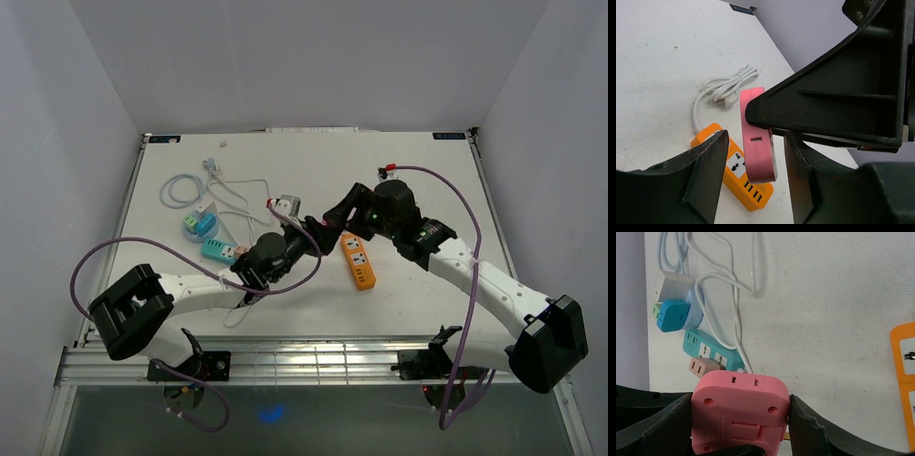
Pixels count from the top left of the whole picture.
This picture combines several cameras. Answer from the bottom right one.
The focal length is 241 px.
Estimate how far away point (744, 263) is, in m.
0.404
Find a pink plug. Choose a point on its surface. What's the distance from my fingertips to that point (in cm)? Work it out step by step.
Where the fingertips would meet: at (741, 401), depth ≈ 14.9 cm
Pink plug: at (739, 408), depth ≈ 13.6 cm
Forward = object depth − fingertip depth = 13.6 − 14.9 = -1.3 cm
Right of the fingertips ≈ -0.1 cm
Down from the fingertips ≈ 0.2 cm
Total distance = √(forward² + right² + down²) = √((-1.3)² + (-0.1)² + 0.2²) = 1.3 cm
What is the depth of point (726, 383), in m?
0.131
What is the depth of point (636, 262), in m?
0.694
